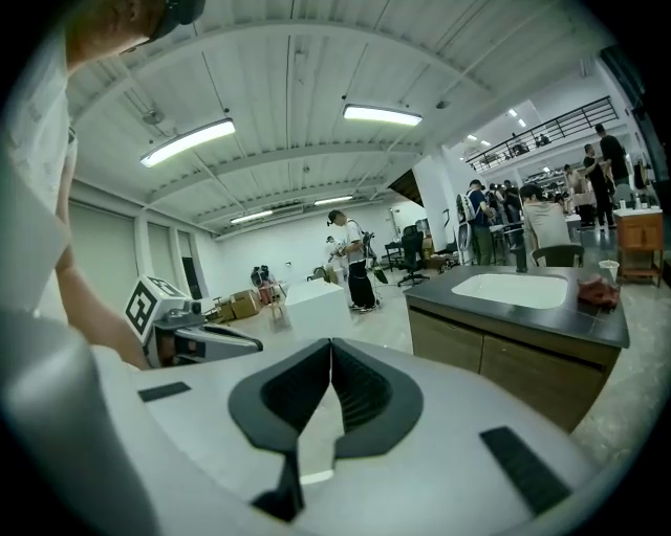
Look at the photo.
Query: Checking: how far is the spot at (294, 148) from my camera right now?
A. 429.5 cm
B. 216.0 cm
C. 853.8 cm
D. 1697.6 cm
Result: B
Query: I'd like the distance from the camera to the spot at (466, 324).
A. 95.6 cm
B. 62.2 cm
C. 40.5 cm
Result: C
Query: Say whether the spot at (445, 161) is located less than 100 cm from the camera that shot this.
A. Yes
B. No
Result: B
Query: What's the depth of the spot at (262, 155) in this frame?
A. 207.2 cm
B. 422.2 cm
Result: A
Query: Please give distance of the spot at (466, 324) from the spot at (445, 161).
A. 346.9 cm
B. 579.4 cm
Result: A
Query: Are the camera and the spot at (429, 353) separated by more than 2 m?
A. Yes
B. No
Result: B
